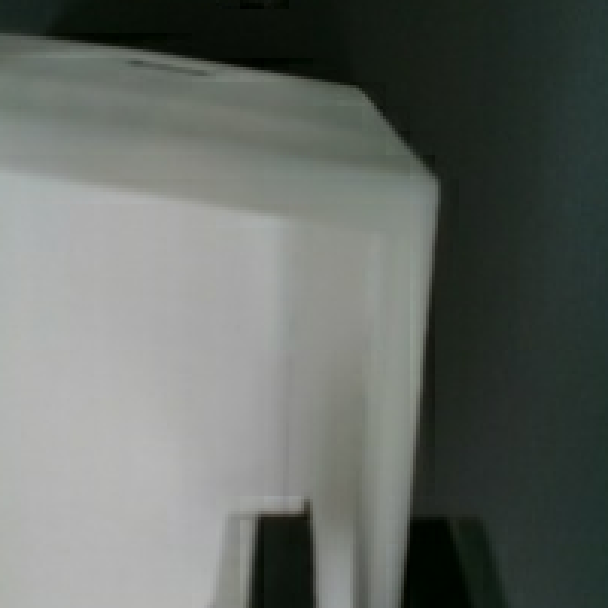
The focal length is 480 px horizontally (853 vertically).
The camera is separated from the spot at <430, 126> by 0.175 meters.
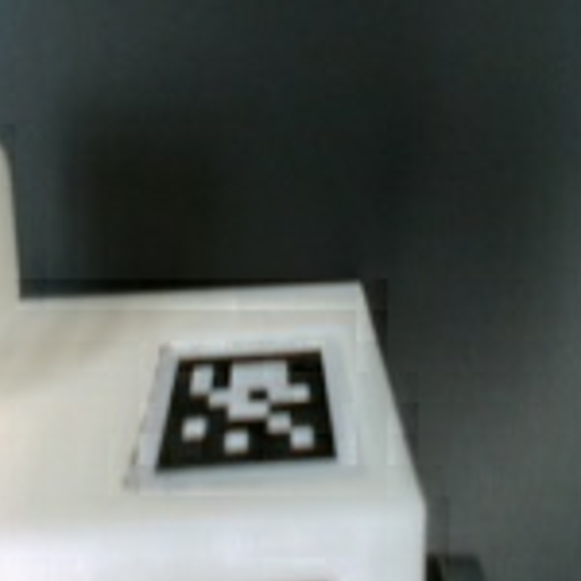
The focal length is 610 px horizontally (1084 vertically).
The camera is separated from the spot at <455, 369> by 0.107 meters.
